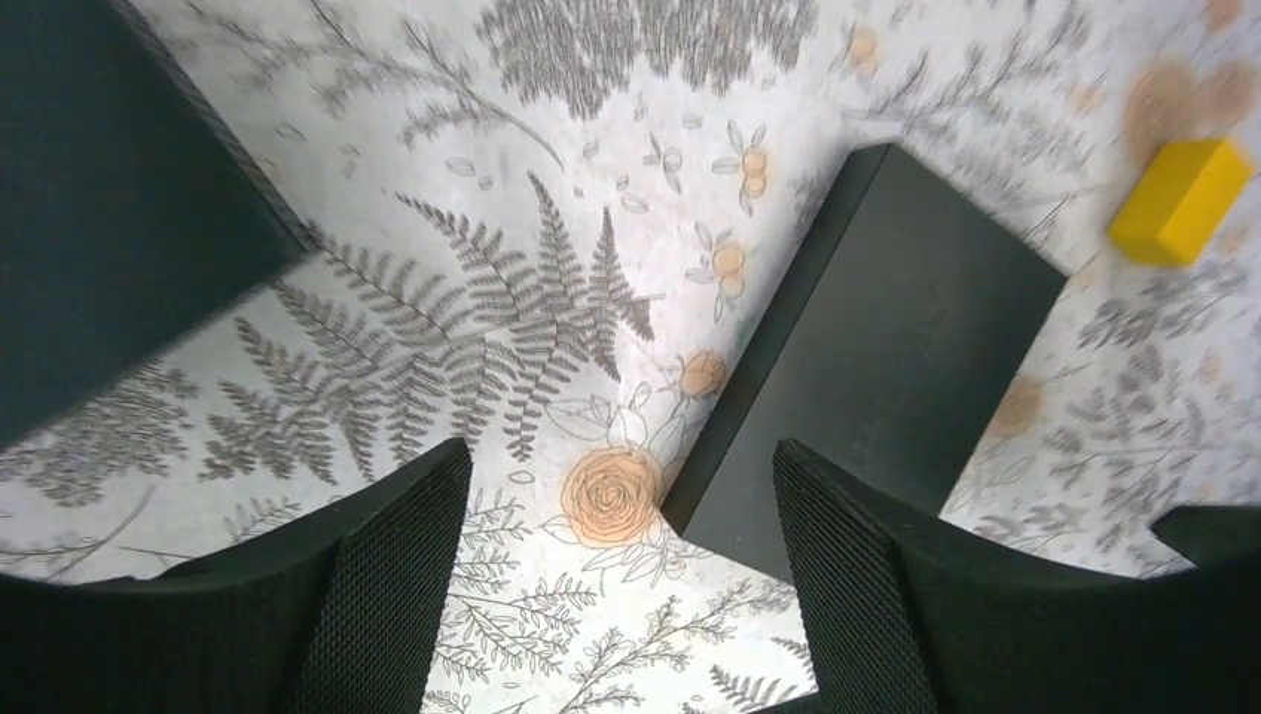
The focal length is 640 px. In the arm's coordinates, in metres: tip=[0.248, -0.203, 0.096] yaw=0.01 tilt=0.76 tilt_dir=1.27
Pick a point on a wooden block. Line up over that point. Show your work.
Wooden block: at (1197, 174)
Where the gripper would land: (561, 379)
Gap right in the image ~ 0.259 m
Gap up in the image ~ 0.079 m
Image right, in the arm's axes = (cos(yaw), sin(yaw)) = (cos(0.01), sin(0.01)) = (1.000, 0.010)
Image up, in the arm's axes = (-sin(yaw), cos(yaw)) = (-0.010, 1.000)
Move = gap right * image right + gap up * image up = 0.259 * (1.000, 0.010) + 0.079 * (-0.010, 1.000) = (0.258, 0.082) m
New position = tip + move = (0.248, -0.203) + (0.258, 0.082) = (0.506, -0.121) m
Distance to move = sqrt(0.258**2 + 0.082**2) = 0.271 m
Lined up to begin with (within 0.02 m)? 0.271 >= 0.02, so no
